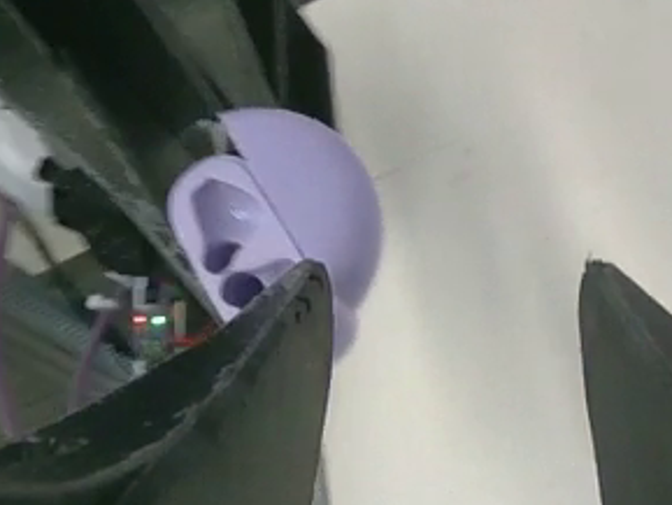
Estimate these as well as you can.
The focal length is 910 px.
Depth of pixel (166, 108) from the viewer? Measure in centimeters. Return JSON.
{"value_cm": 22.9}

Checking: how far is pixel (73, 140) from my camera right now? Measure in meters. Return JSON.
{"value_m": 0.198}

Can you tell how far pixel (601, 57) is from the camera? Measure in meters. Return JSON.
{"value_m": 0.528}

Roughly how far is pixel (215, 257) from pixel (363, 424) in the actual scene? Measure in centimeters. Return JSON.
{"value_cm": 31.8}

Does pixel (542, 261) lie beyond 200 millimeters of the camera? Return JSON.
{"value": true}

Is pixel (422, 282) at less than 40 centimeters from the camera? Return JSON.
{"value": false}

